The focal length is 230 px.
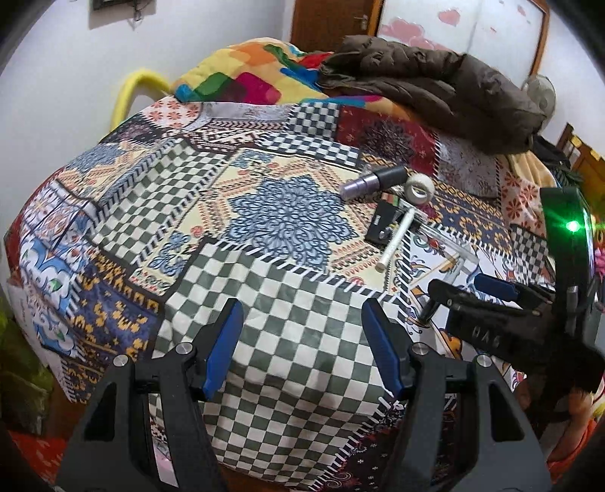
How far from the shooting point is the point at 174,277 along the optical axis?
0.181 meters

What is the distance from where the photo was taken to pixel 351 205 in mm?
255

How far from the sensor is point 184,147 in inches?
11.88

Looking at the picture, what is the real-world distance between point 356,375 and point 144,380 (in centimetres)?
13.9

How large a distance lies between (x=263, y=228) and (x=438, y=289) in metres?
0.168

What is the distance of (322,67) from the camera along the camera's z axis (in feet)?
1.574

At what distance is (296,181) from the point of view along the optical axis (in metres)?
0.272

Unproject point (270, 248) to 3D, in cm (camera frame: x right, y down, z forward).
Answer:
(-2.9, 0.4, 21.0)

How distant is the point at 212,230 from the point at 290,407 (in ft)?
0.576

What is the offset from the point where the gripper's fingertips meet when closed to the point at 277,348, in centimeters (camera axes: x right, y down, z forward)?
(-1.8, 4.1, 2.5)

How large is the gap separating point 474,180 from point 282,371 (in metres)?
0.463

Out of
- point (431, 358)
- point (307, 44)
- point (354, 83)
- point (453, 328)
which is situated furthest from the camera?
point (307, 44)

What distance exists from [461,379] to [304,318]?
4.97 inches

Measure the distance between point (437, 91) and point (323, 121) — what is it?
0.789 feet

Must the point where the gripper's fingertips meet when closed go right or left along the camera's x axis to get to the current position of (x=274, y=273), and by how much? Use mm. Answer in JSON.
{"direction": "left", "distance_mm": 24}

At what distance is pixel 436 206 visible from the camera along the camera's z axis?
0.276 meters

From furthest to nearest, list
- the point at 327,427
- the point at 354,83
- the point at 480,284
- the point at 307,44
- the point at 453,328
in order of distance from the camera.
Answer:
the point at 307,44
the point at 354,83
the point at 480,284
the point at 327,427
the point at 453,328

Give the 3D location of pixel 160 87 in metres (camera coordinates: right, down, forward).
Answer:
(-0.769, -0.842, 0.867)

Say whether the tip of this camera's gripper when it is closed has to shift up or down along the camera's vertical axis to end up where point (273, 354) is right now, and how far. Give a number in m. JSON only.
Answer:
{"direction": "down", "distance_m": 0.044}

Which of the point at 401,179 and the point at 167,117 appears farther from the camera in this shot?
the point at 167,117

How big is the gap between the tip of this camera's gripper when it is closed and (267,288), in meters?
0.061

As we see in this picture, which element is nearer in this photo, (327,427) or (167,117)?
(327,427)

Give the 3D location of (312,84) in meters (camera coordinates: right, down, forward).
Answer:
(0.025, -0.430, 0.521)

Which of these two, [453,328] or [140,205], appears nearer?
[453,328]

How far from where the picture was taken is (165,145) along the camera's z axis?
0.913 ft

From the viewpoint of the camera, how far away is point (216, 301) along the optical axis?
0.559 feet

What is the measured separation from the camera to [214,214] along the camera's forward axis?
0.754ft
